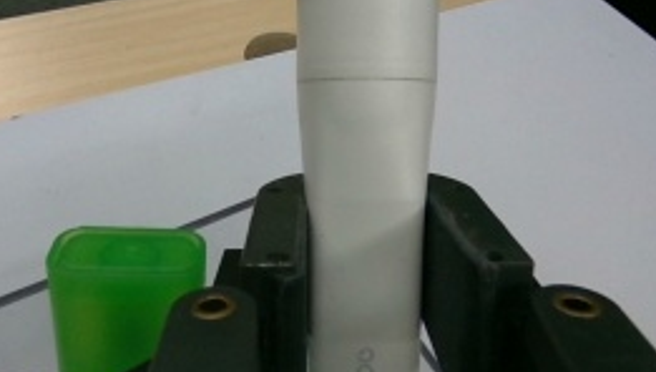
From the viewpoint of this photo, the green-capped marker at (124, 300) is 0.09 m away.
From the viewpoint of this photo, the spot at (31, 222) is 0.21 m away.
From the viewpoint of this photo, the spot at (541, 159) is 0.29 m away.
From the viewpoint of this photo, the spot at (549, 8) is 0.38 m away.
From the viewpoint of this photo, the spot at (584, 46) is 0.36 m away.
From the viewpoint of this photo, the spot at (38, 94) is 0.27 m away.
